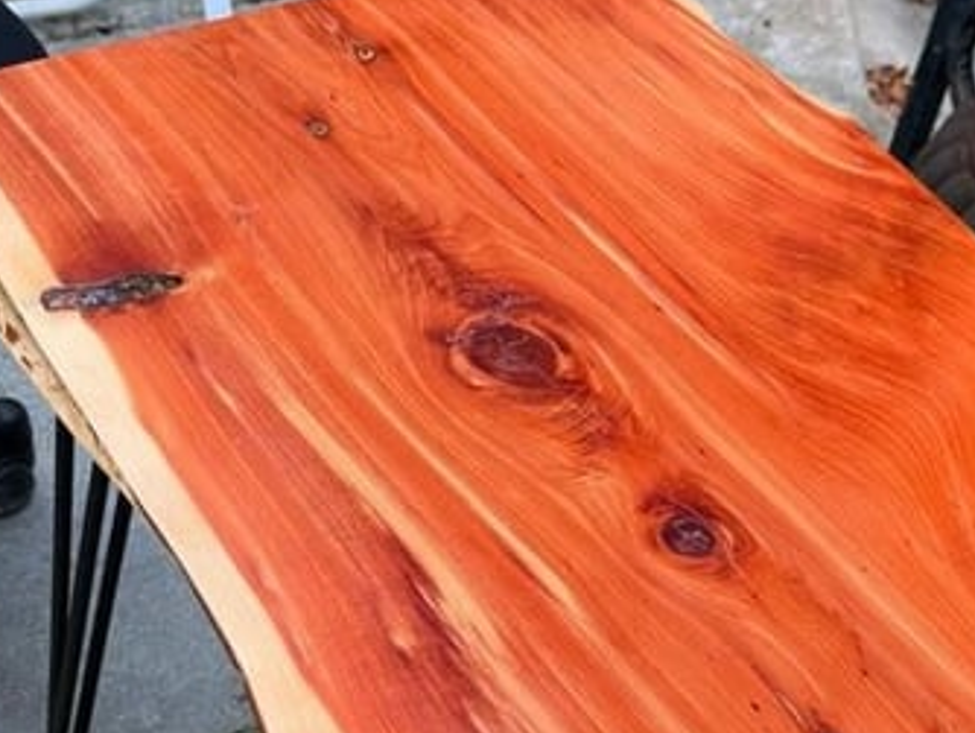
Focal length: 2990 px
What's the physical length of the dark knot in wood at pixel (109, 293)? Write numbers in words.

five centimetres

I want to know how far the live edge table at pixel (667, 594) is from the camera. Write numbers in words.

one hundred three centimetres

